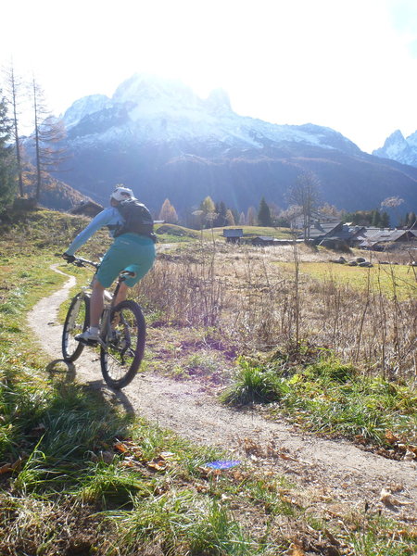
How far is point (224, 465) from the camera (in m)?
3.066
